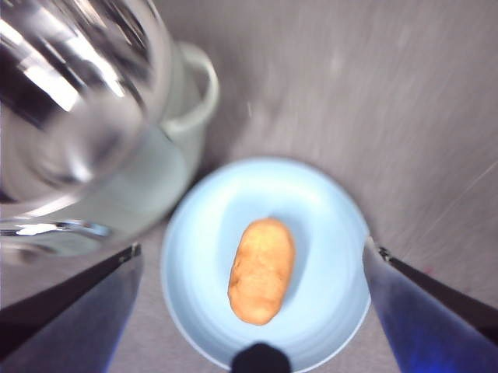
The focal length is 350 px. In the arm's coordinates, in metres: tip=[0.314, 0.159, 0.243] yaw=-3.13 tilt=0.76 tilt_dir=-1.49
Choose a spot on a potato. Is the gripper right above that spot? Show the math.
Potato: pixel (261, 269)
Spot straight below the gripper: (265, 294)
Offset right in the image: about -0.004 m
Offset up in the image: about 0.019 m
Image right, in the arm's axes = (cos(yaw), sin(yaw)) = (cos(-3.13), sin(-3.13)) = (-1.000, -0.012)
Image up, in the arm's axes = (-sin(yaw), cos(yaw)) = (0.012, -1.000)
Move = offset right * image right + offset up * image up = -0.004 * (-1.000, -0.012) + 0.019 * (0.012, -1.000) = (0.004, -0.019) m
Goal = tip + move = (0.314, 0.159) + (0.004, -0.019) = (0.318, 0.140) m
Distance to move = sqrt(0.004^2 + (-0.019)^2) = 0.019 m
Lined up (within 0.02 m)? 0.019 < 0.02, so yes
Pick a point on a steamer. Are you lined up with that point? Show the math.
Steamer: pixel (156, 179)
Spot straight below the gripper: (265, 294)
Offset right in the image: about -0.094 m
Offset up in the image: about 0.090 m
Image right, in the arm's axes = (cos(yaw), sin(yaw)) = (cos(-3.13), sin(-3.13)) = (-1.000, -0.012)
Image up, in the arm's axes = (-sin(yaw), cos(yaw)) = (0.012, -1.000)
Move = offset right * image right + offset up * image up = -0.094 * (-1.000, -0.012) + 0.090 * (0.012, -1.000) = (0.095, -0.089) m
Goal = tip + move = (0.314, 0.159) + (0.095, -0.089) = (0.409, 0.070) m
Distance to move = sqrt(0.095^2 + (-0.089)^2) = 0.130 m
Lined up (within 0.02 m)? 0.130 >= 0.02, so no
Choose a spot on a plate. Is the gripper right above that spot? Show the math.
Plate: pixel (334, 233)
Spot straight below the gripper: (265, 294)
Offset right in the image: about 0.068 m
Offset up in the image: about 0.062 m
Image right, in the arm's axes = (cos(yaw), sin(yaw)) = (cos(-3.13), sin(-3.13)) = (-1.000, -0.012)
Image up, in the arm's axes = (-sin(yaw), cos(yaw)) = (0.012, -1.000)
Move = offset right * image right + offset up * image up = 0.068 * (-1.000, -0.012) + 0.062 * (0.012, -1.000) = (-0.067, -0.063) m
Goal = tip + move = (0.314, 0.159) + (-0.067, -0.063) = (0.247, 0.096) m
Distance to move = sqrt((-0.067)^2 + (-0.063)^2) = 0.092 m
Lined up (within 0.02 m)? 0.092 >= 0.02, so no
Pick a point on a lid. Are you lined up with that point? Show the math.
Lid: pixel (70, 109)
Spot straight below the gripper: (265, 294)
Offset right in the image: about -0.225 m
Offset up in the image: about 0.202 m
Image right, in the arm's axes = (cos(yaw), sin(yaw)) = (cos(-3.13), sin(-3.13)) = (-1.000, -0.012)
Image up, in the arm's axes = (-sin(yaw), cos(yaw)) = (0.012, -1.000)
Move = offset right * image right + offset up * image up = -0.225 * (-1.000, -0.012) + 0.202 * (0.012, -1.000) = (0.227, -0.199) m
Goal = tip + move = (0.314, 0.159) + (0.227, -0.199) = (0.541, -0.040) m
Distance to move = sqrt(0.227^2 + (-0.199)^2) = 0.302 m
Lined up (within 0.02 m)? 0.302 >= 0.02, so no
